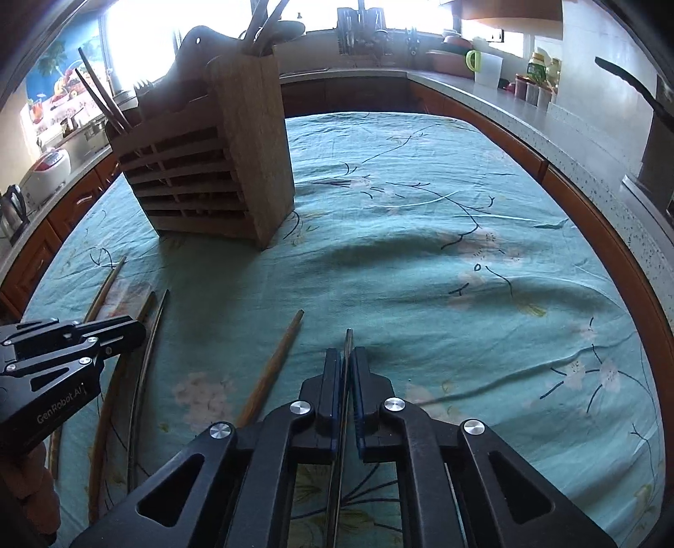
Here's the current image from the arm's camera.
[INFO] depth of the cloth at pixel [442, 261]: 6.3 inches
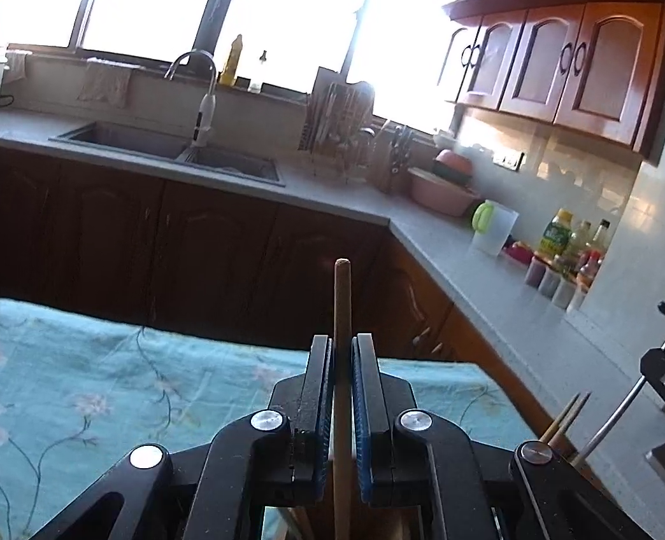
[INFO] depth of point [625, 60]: 26.2 inches
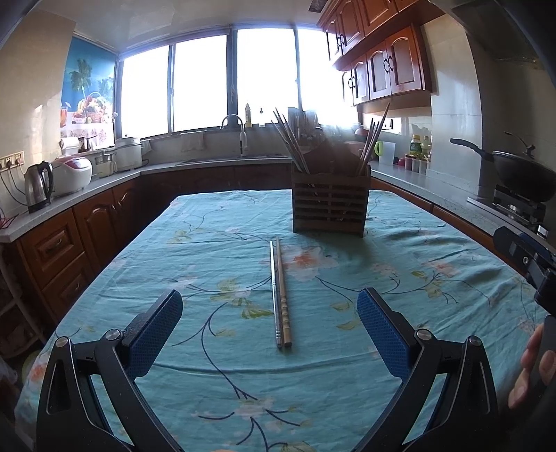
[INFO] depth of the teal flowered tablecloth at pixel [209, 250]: 13.6 inches
